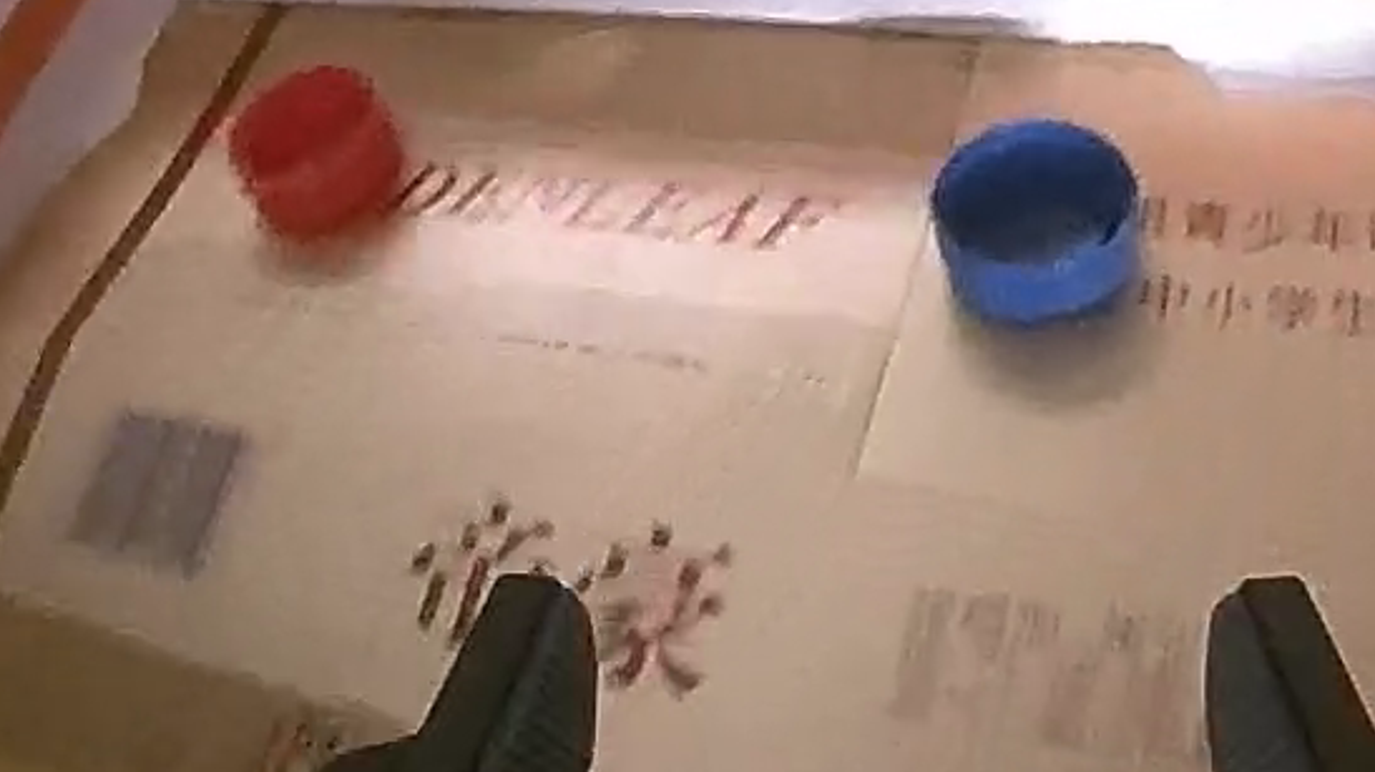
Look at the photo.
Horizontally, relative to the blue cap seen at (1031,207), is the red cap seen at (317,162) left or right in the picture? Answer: left
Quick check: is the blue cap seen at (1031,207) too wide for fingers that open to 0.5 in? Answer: yes
